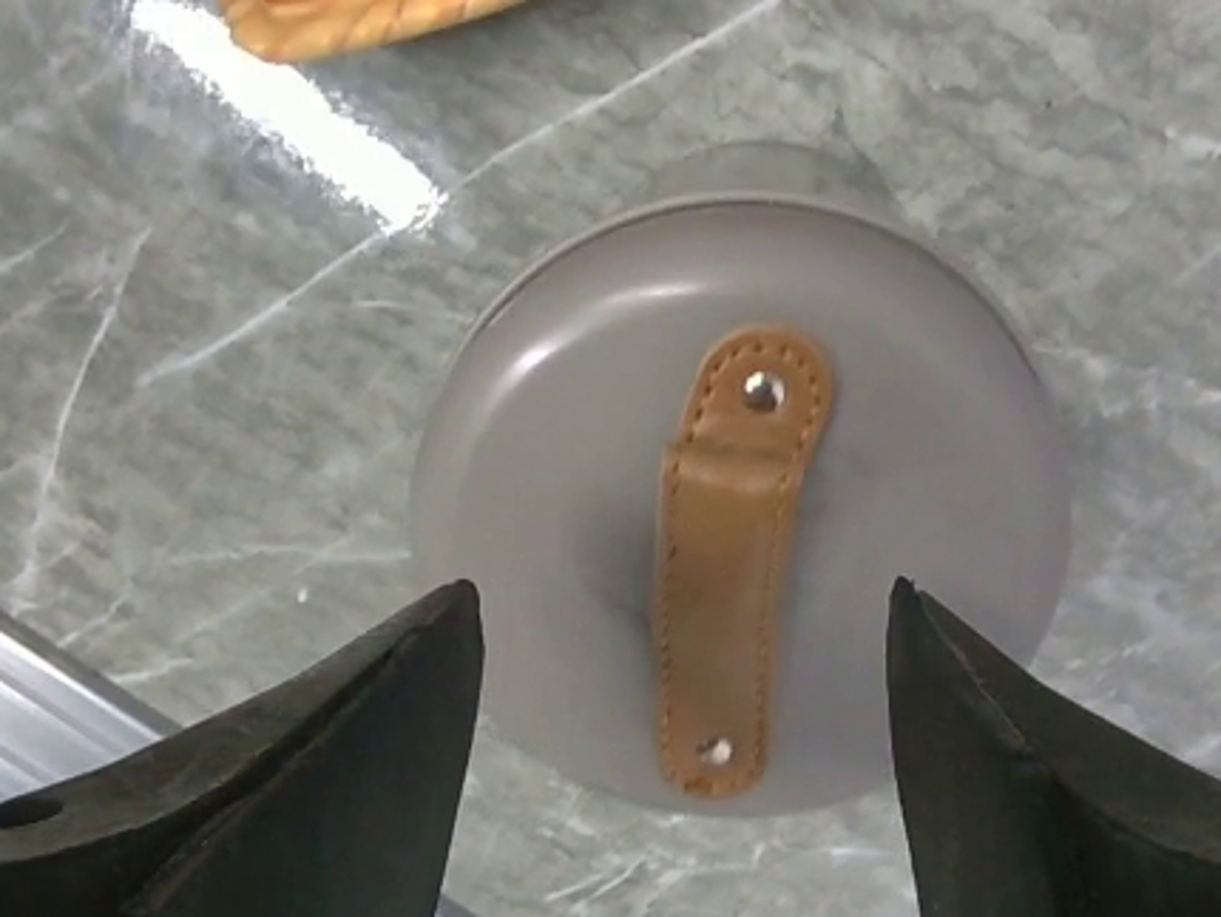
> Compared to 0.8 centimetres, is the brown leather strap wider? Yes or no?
Yes
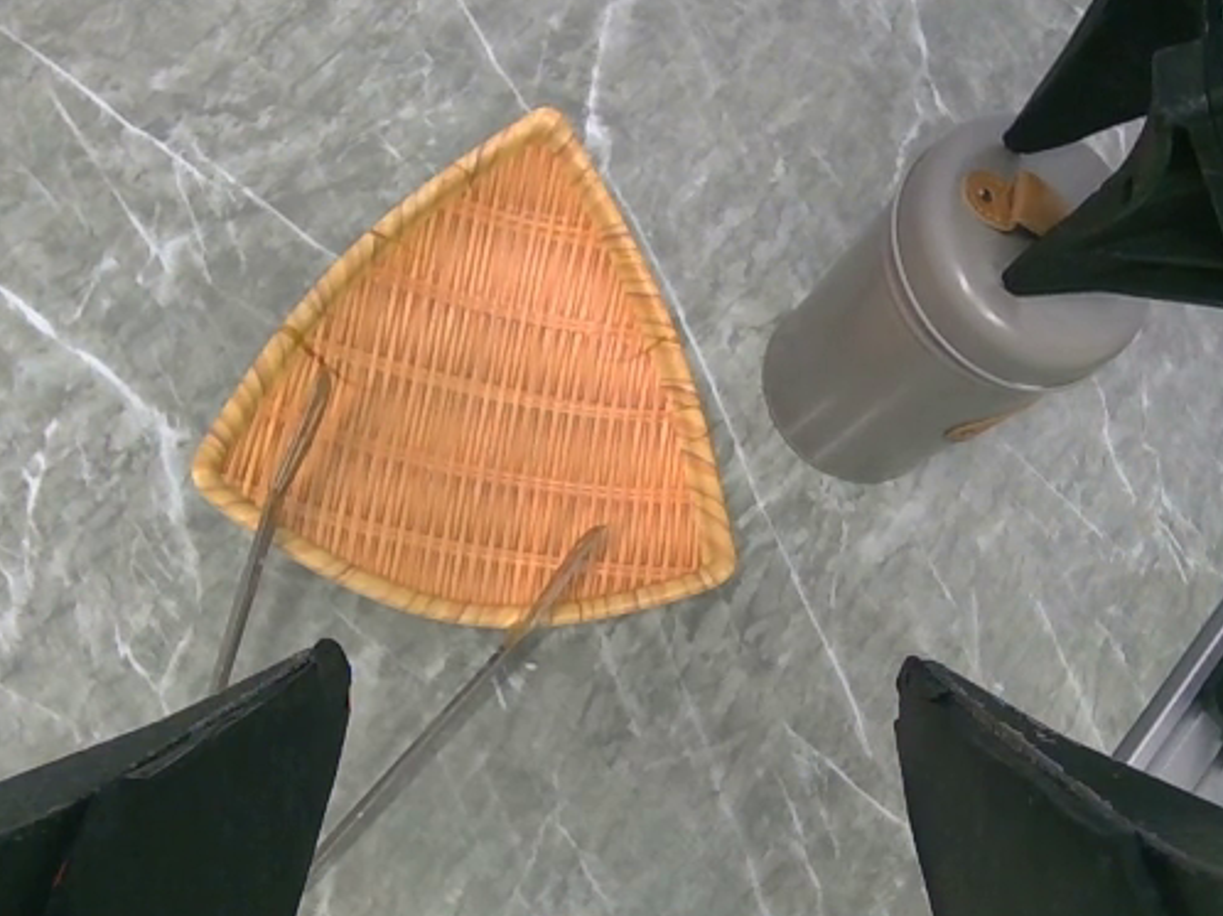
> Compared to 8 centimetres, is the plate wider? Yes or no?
Yes
